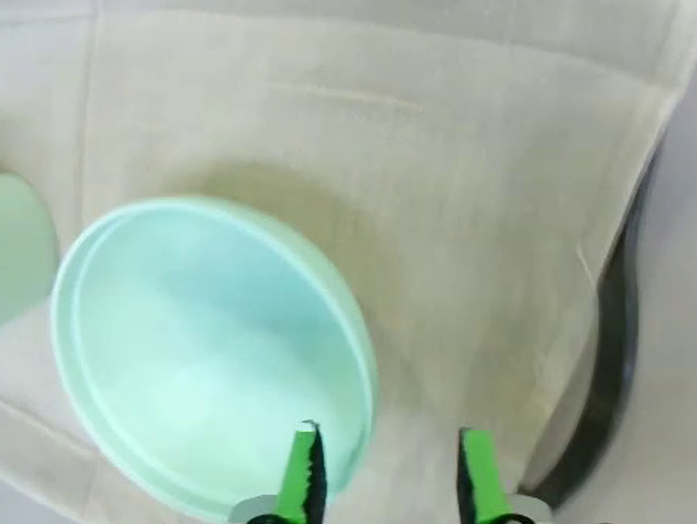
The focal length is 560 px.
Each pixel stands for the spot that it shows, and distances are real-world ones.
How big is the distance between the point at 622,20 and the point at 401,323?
12.2cm

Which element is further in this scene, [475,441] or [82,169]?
[82,169]

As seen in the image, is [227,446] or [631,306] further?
[227,446]

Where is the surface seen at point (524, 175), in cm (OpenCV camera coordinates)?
(5.5, -2.8, 16.8)

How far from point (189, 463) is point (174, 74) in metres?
0.144

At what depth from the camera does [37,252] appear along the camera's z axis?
0.714ft

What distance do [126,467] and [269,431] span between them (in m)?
0.056

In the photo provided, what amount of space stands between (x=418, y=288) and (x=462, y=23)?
0.290 feet

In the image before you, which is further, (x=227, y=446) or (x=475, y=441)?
(x=227, y=446)

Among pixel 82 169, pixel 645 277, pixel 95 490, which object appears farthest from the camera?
pixel 95 490

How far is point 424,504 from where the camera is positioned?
8.47 inches

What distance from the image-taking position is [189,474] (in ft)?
0.636

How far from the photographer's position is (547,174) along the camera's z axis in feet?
0.540

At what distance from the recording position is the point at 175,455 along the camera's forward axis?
0.196 metres

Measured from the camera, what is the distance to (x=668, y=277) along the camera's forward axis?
16.7cm

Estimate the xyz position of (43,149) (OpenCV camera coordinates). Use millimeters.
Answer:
(-134, -51, 217)

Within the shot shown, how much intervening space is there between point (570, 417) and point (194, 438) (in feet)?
0.457

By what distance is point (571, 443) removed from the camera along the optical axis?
0.528 ft

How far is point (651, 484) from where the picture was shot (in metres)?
0.190

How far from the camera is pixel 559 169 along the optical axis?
0.161 metres

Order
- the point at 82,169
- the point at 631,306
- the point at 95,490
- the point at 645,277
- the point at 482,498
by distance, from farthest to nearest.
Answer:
the point at 95,490 → the point at 82,169 → the point at 645,277 → the point at 631,306 → the point at 482,498

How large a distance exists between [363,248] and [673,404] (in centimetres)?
13.0

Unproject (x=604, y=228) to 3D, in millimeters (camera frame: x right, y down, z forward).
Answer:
(73, -11, 149)
